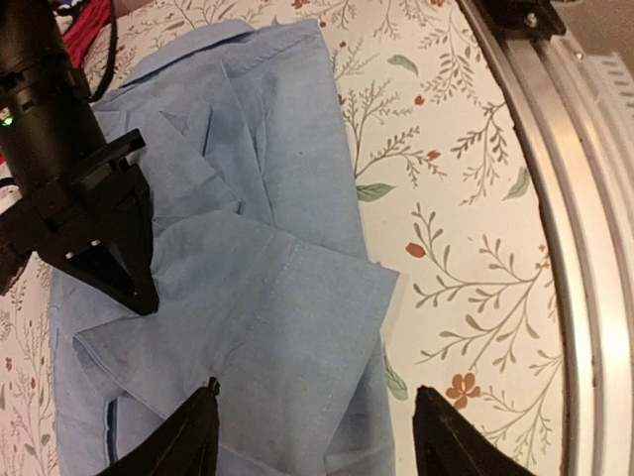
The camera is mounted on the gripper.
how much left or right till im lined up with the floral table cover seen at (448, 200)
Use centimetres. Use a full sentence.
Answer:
The left/right displacement of the floral table cover seen at (448, 200) relative to the tool tip is 7.6 cm to the right.
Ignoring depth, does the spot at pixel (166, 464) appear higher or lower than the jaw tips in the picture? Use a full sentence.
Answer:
In the picture, the spot at pixel (166, 464) appears lower than the jaw tips.
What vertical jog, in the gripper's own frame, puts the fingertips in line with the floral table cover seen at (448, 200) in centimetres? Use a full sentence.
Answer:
In end-effector coordinates, the vertical delta from the gripper's pointing axis to the floral table cover seen at (448, 200) is 2.6 cm up.
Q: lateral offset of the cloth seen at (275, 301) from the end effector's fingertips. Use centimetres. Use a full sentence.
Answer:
Laterally, the cloth seen at (275, 301) lies away from the gripper tips by 2.0 cm to the left.
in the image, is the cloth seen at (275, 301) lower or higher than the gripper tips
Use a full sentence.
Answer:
The cloth seen at (275, 301) is higher in the image.
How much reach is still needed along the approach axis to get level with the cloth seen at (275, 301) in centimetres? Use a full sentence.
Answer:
To be level with the cloth seen at (275, 301), the gripper must still advance 7.3 cm.
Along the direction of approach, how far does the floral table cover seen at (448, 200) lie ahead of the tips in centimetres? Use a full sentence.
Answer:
The approach depth from the fingertips to the floral table cover seen at (448, 200) is about 11.0 cm.
